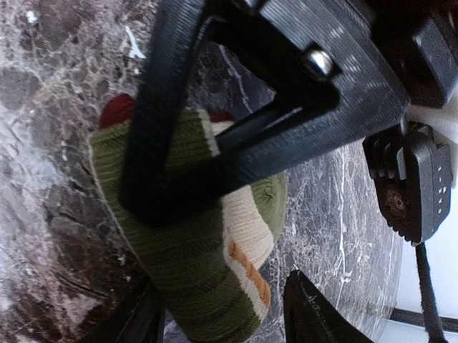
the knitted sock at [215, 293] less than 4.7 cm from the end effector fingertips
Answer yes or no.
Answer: yes
